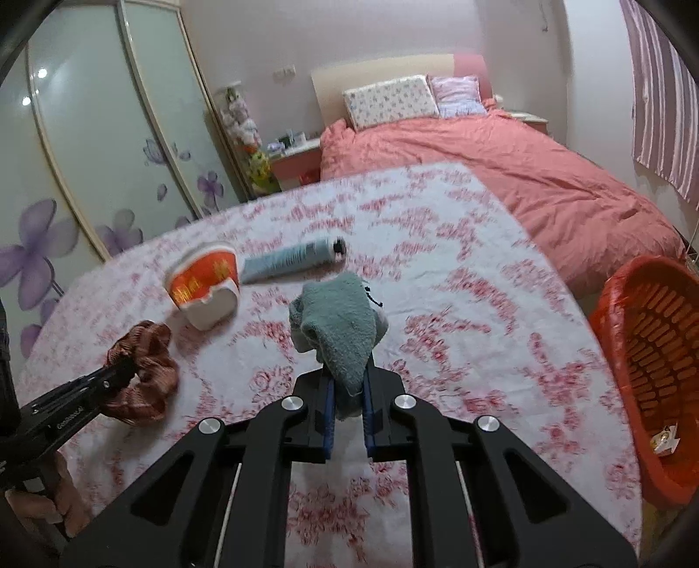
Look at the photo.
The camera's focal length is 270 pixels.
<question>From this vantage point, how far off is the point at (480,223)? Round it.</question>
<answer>25 cm</answer>
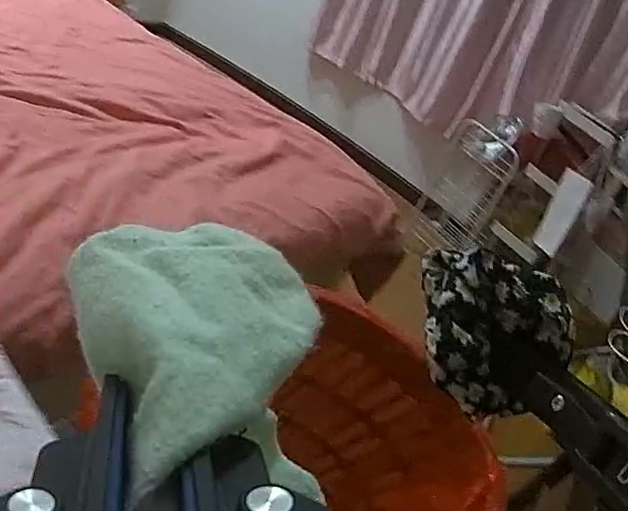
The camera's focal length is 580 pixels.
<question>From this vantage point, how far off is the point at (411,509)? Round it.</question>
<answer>40 cm</answer>
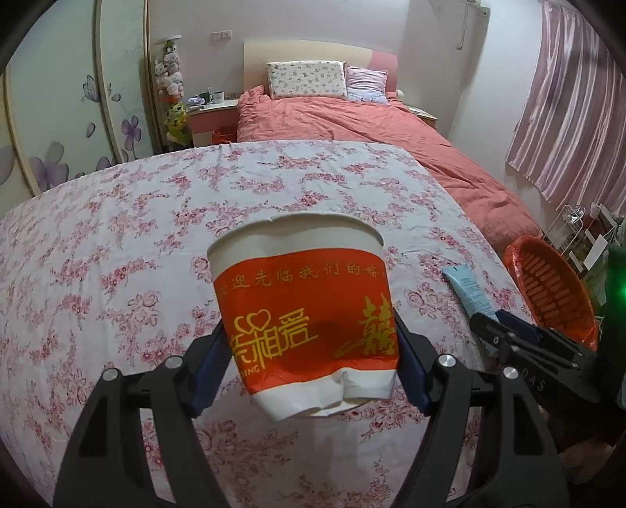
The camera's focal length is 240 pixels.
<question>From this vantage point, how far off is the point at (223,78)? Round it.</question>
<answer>158 cm</answer>
